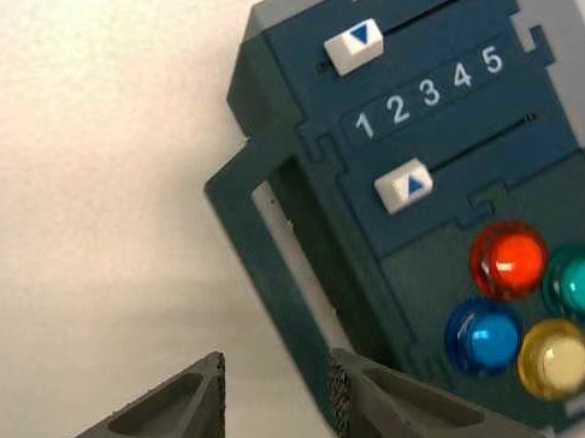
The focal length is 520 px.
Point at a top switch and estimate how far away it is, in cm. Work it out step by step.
Pixel: (353, 47)
Edges: (331, 60), (380, 33)
Size in pixels = √((380 − 331)² + (60 − 33)²) = 56 px
True size ≈ 2.0 cm
Depth = focal length × true size ÷ size in pixels = 520 × 2.0 ÷ 56 = 18.6 cm
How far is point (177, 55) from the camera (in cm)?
27.7
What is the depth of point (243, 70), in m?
0.213
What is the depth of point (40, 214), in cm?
27.5
